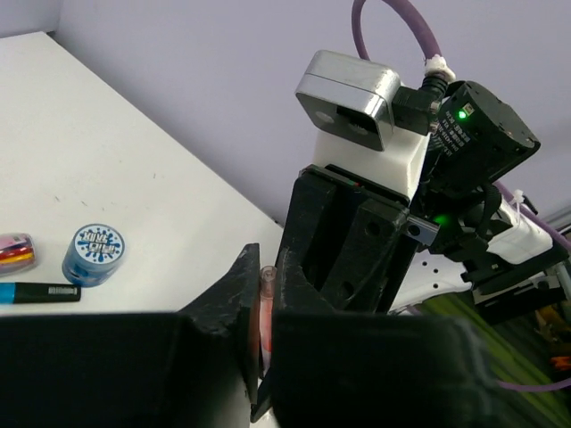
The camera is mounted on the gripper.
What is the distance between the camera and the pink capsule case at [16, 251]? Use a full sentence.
The pink capsule case at [16, 251] appears at a camera distance of 16.6 in.
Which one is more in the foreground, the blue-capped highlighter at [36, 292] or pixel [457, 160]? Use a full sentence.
Measured from the camera, the closer of the blue-capped highlighter at [36, 292] and pixel [457, 160] is pixel [457, 160].
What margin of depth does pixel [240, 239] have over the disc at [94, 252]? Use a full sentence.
With the disc at [94, 252] set to zero depth, pixel [240, 239] sits at 10.7 in.
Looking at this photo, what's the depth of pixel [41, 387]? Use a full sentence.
From where the picture was taken, pixel [41, 387] is about 1.2 in away.
